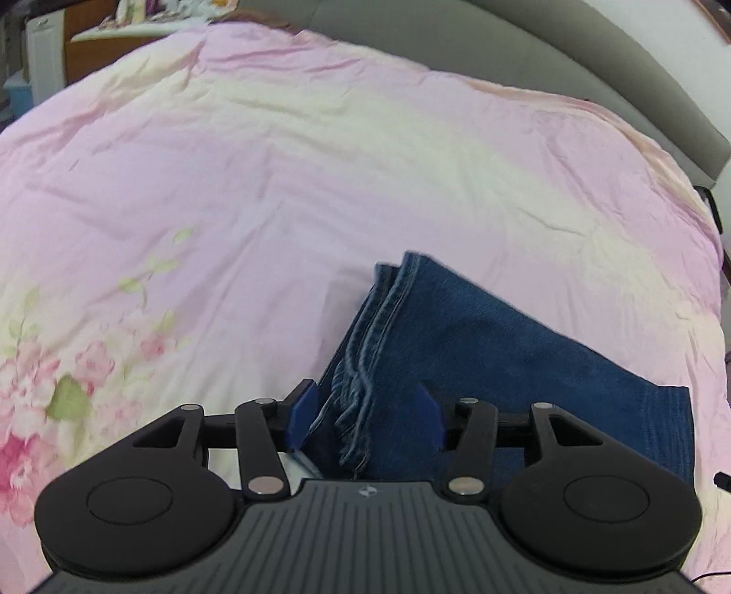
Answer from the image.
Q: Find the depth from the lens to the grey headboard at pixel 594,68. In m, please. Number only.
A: 0.650
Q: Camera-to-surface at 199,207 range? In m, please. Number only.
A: 0.257
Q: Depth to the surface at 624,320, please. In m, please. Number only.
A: 0.392
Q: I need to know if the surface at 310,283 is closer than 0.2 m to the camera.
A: no
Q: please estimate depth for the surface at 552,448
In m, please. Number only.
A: 0.067
